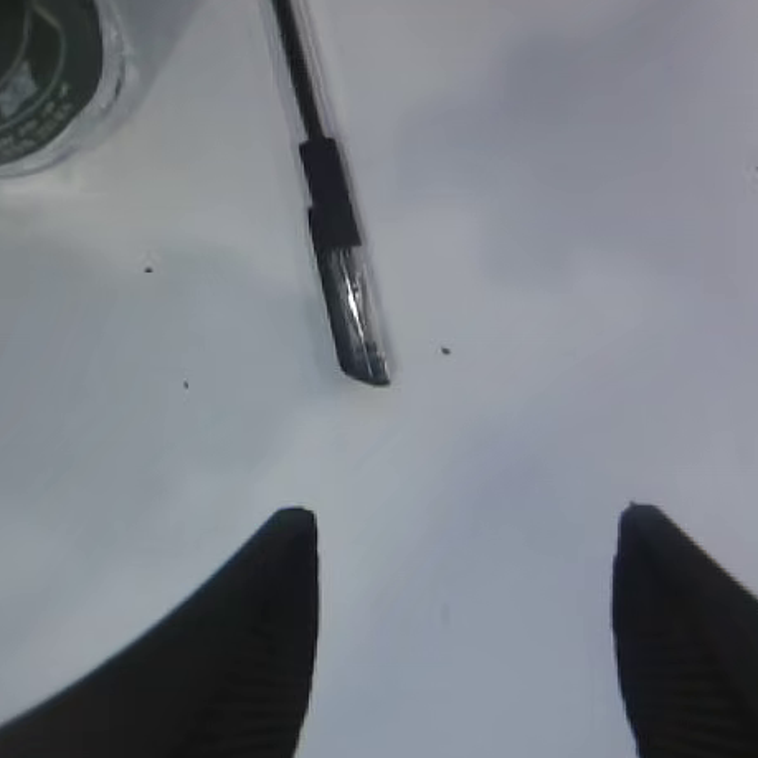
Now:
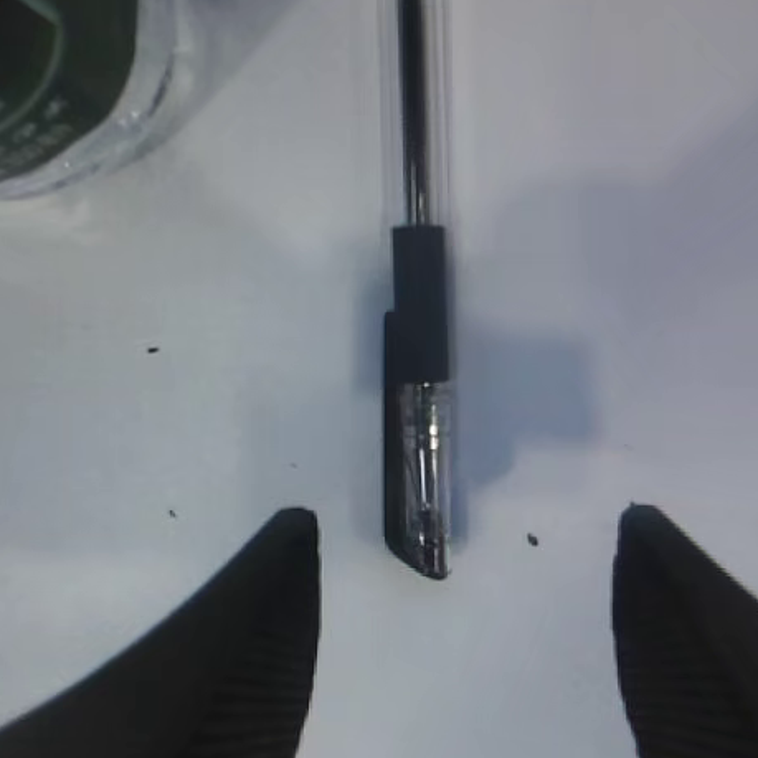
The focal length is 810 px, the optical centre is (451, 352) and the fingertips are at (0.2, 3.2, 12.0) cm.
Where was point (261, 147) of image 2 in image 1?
[195, 112]
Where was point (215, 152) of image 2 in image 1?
[163, 121]
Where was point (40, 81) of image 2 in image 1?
[56, 70]
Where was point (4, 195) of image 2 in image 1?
[26, 169]
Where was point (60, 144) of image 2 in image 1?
[65, 120]
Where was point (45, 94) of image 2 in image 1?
[59, 80]
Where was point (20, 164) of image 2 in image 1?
[44, 136]
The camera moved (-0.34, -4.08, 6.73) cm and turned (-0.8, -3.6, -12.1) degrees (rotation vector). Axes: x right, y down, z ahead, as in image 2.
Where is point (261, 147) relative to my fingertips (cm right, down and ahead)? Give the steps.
Match in image 1: (195, 112)
Lens distortion: small
With the camera's turn undone = (195, 112) rotated by (0.8, 3.6, 12.1) degrees = (305, 61)
Parallax in y = 61 − 147 = -86 px
Pixels from centre = 61 − 352 = -291 px
Depth = (focal length × move down − pixels from centre × move ahead) ÷ parallax = (810 × (-4.08) − (-291) × 6.73) ÷ (-86) = (-3304.8 − (-1958.43)) ÷ (-86) = -1346.37 ÷ (-86) = 15.7 cm
Right of the camera = (x − centre x) × depth ÷ focal length = (261 − 451) × 15.7 ÷ 810 = -3.7 cm
Down from the camera = (y − centre y) × depth ÷ focal length = (147 − 352) × 15.7 ÷ 810 = -4.0 cm
Offset = (right, down, depth) − fingertips = (-3.7, -4.0, 15.7) − (0.2, 3.2, 12.0) = (-3.9, -7.2, 3.7) cm
Would the fingertips close on that exact spot? no
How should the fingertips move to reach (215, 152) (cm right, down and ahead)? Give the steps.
Match in image 1: (163, 121)
Lens distortion: small
With the camera's turn undone = (163, 121) rotated by (0.8, 3.6, 12.1) degrees = (272, 64)
Parallax in y = 64 − 152 = -88 px
Pixels from centre = 64 − 352 = -288 px
Depth = (focal length × move down − pixels from centre × move ahead) ÷ parallax = (810 × (-4.08) − (-288) × 6.73) ÷ (-88) = (-3304.8 − (-1938.24)) ÷ (-88) = -1366.56 ÷ (-88) = 15.5 cm
Right of the camera = (x − centre x) × depth ÷ focal length = (215 − 451) × 15.5 ÷ 810 = -4.5 cm
Down from the camera = (y − centre y) × depth ÷ focal length = (152 − 352) × 15.5 ÷ 810 = -3.8 cm
Offset = (right, down, depth) − fingertips = (-4.5, -3.8, 15.5) − (0.2, 3.2, 12.0) = (-4.7, -7.0, 3.5) cm
Would the fingertips close on that exact spot? no
